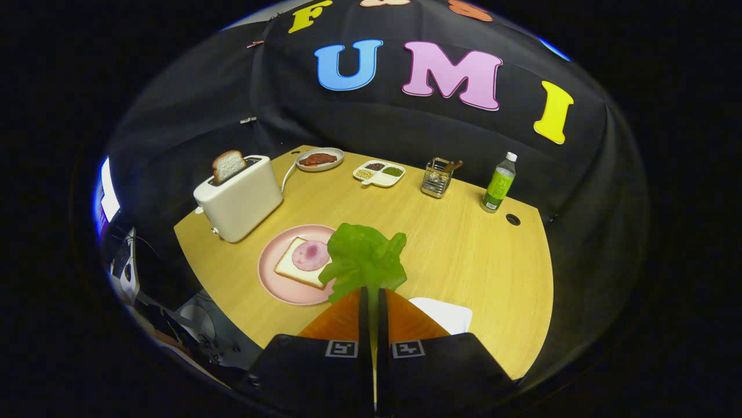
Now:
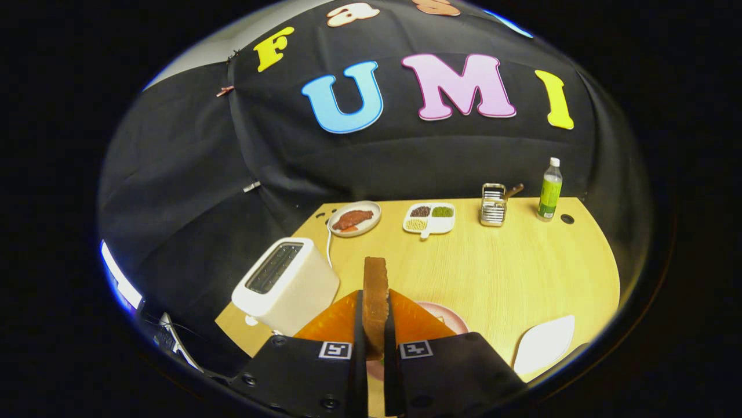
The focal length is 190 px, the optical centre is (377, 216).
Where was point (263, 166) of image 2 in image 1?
[263, 105]
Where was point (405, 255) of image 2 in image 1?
[343, 194]
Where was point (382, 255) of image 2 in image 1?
[325, 189]
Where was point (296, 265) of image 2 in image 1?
[247, 171]
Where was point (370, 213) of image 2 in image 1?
[333, 158]
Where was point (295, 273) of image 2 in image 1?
[245, 178]
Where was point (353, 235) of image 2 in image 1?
[311, 170]
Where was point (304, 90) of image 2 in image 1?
[316, 53]
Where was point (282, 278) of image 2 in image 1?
[233, 178]
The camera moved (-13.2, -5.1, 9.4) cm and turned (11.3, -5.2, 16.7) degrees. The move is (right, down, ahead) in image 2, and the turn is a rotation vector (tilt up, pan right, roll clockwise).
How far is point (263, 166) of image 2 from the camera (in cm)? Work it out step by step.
Same point in image 1: (263, 105)
Lens distortion: too large to triangulate
Depth by eye ≈ 83.2 cm
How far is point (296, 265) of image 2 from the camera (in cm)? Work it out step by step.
Same point in image 1: (247, 171)
Lens distortion: too large to triangulate
Depth by eye ≈ 28.3 cm
